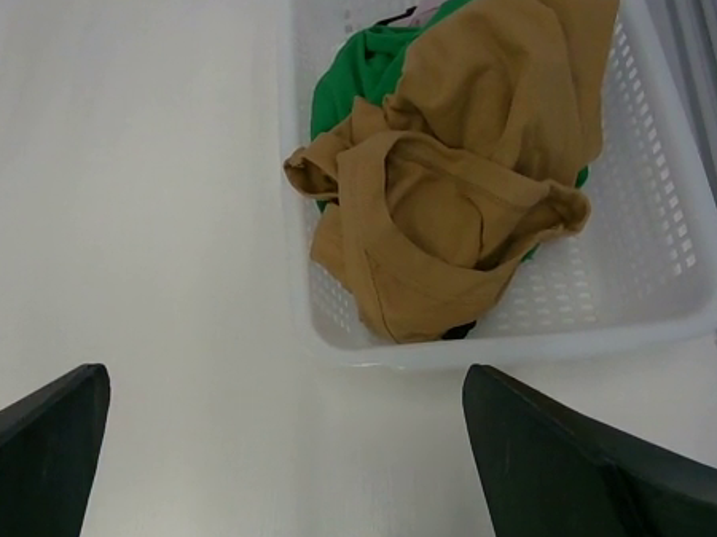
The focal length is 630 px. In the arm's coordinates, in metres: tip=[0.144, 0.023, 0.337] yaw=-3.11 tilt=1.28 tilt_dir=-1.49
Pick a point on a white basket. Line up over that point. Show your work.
White basket: at (668, 247)
Going straight down, the gripper lands at: (370, 498)
Error right in the picture ~ 0.218 m
Error up in the picture ~ 0.154 m
Picture right, in the arm's axes = (cos(yaw), sin(yaw)) = (cos(-3.11), sin(-3.11)) = (-1.000, -0.032)
Picture up, in the arm's axes = (-sin(yaw), cos(yaw)) = (0.032, -1.000)
Move = error right * picture right + error up * picture up = 0.218 * (-1.000, -0.032) + 0.154 * (0.032, -1.000) = (-0.213, -0.161) m
Target = tip + move = (0.144, 0.023) + (-0.213, -0.161) = (-0.069, -0.138) m
Distance to move = sqrt((-0.213)**2 + (-0.161)**2) = 0.267 m
Lined up to begin with (within 0.02 m)? 0.267 >= 0.02, so no
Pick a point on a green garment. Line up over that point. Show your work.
Green garment: at (359, 74)
Going straight down, the gripper lands at: (370, 498)
Error right in the picture ~ 0.016 m
Error up in the picture ~ 0.288 m
Picture right, in the arm's axes = (cos(yaw), sin(yaw)) = (cos(-3.11), sin(-3.11)) = (-1.000, -0.032)
Picture up, in the arm's axes = (-sin(yaw), cos(yaw)) = (0.032, -1.000)
Move = error right * picture right + error up * picture up = 0.016 * (-1.000, -0.032) + 0.288 * (0.032, -1.000) = (-0.007, -0.289) m
Target = tip + move = (0.144, 0.023) + (-0.007, -0.289) = (0.137, -0.266) m
Distance to move = sqrt((-0.007)**2 + (-0.289)**2) = 0.289 m
Lined up to begin with (within 0.02 m)? 0.289 >= 0.02, so no
